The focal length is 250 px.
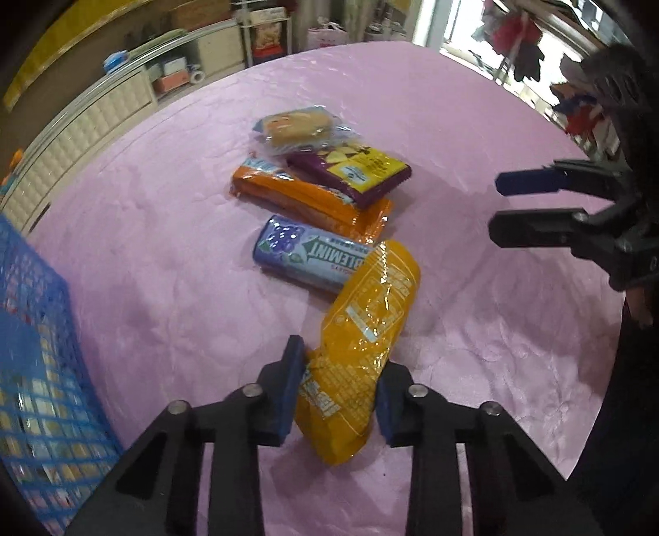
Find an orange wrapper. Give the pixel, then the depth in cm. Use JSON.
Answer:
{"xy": [304, 198], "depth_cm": 14.4}

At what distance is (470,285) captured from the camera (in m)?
0.147

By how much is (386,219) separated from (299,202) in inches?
2.09

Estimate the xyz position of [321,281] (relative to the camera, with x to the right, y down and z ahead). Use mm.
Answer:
(-6, 2, 125)

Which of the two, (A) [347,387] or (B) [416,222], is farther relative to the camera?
(B) [416,222]

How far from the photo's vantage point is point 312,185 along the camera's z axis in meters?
0.143

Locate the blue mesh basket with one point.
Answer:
(37,370)

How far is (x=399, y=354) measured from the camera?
129 mm

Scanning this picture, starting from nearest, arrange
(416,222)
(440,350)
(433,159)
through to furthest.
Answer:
(440,350) < (416,222) < (433,159)

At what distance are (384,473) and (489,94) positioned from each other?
55.7cm

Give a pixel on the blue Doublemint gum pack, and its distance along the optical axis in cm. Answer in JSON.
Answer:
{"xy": [301, 251], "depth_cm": 12.6}

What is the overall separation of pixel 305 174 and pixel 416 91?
244 mm

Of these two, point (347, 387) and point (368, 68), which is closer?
point (347, 387)

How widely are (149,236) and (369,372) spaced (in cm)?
17.3

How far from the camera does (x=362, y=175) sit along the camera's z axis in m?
0.150

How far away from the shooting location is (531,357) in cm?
12.8

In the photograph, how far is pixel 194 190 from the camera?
0.548 feet

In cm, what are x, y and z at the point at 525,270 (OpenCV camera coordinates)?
(14.9, -0.6, 15.5)

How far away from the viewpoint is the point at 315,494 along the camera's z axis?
0.095m

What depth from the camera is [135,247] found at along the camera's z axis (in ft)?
0.475

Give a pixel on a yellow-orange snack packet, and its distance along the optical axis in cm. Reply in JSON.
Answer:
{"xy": [362, 330], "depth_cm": 9.9}
